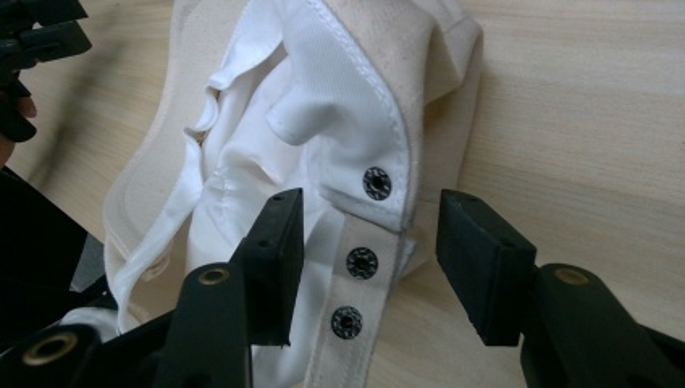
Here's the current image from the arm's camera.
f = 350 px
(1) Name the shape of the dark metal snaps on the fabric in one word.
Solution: Round
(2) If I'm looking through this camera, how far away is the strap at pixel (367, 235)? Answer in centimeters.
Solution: 9.0 cm
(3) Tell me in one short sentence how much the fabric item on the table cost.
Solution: The photo can't show what the fabric item cost.
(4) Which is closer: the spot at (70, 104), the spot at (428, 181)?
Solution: The spot at (428, 181)
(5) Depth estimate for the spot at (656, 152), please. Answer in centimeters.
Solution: 12.8 cm
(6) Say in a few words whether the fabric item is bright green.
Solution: No, it isn't green.
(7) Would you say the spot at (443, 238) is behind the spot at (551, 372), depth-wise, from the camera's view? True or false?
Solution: True
